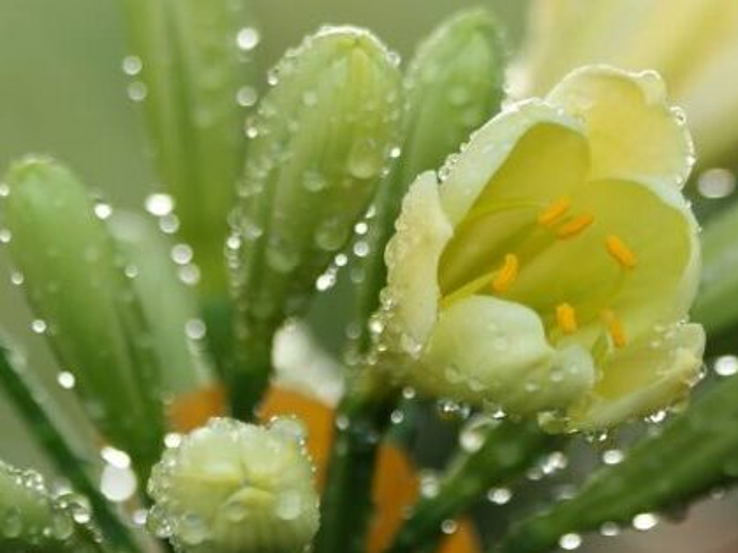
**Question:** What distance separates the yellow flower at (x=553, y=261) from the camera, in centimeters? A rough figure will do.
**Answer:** I'd say 33 cm.

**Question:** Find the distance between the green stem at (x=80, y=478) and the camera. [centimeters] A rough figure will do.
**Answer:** It's about 34 cm away.

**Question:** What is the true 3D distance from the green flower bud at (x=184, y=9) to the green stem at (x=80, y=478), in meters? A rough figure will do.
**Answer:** I get 0.06 m.

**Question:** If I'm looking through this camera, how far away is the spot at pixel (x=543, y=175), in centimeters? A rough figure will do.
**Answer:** Somewhere near 32 cm.

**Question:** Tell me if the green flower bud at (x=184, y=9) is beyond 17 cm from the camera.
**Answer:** yes

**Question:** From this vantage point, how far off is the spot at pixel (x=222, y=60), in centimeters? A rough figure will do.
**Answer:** Around 36 cm.

